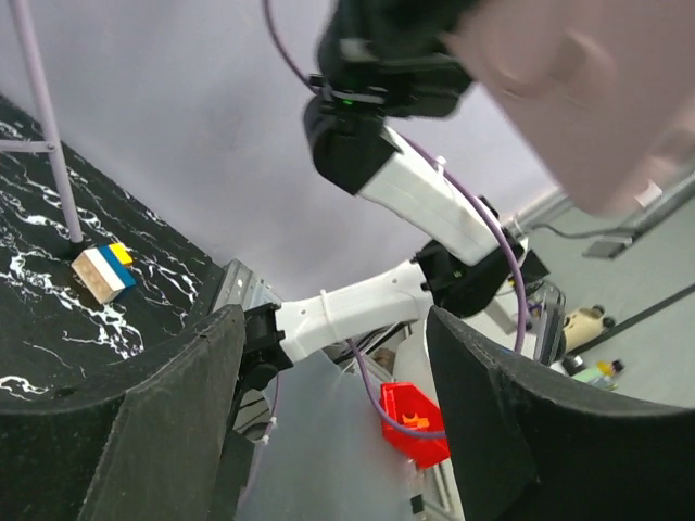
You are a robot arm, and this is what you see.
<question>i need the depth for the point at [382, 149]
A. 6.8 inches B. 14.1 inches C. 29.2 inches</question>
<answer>B. 14.1 inches</answer>
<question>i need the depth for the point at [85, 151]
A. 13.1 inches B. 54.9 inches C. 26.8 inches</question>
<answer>C. 26.8 inches</answer>
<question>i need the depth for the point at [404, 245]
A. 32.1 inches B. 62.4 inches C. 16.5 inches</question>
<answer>A. 32.1 inches</answer>
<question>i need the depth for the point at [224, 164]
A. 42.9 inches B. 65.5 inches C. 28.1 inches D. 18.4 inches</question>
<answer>C. 28.1 inches</answer>
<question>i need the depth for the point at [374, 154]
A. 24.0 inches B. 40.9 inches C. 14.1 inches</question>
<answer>C. 14.1 inches</answer>
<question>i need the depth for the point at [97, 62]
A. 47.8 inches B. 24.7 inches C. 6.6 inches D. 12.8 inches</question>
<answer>B. 24.7 inches</answer>
